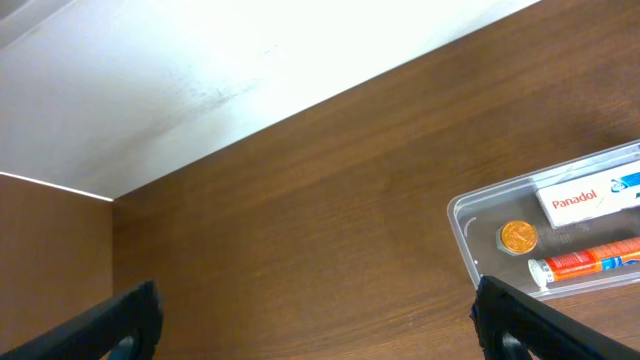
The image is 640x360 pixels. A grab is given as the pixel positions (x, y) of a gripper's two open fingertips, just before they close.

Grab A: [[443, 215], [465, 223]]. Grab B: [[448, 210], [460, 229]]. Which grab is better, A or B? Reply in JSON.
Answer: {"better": "A", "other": "too_narrow"}

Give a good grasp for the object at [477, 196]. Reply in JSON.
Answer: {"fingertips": [[441, 213], [466, 218]]}

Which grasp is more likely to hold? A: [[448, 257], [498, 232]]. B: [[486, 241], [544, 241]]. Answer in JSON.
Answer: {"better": "B", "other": "finger_hits_object"}

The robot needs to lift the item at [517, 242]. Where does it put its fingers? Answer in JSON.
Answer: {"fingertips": [[495, 222], [533, 258]]}

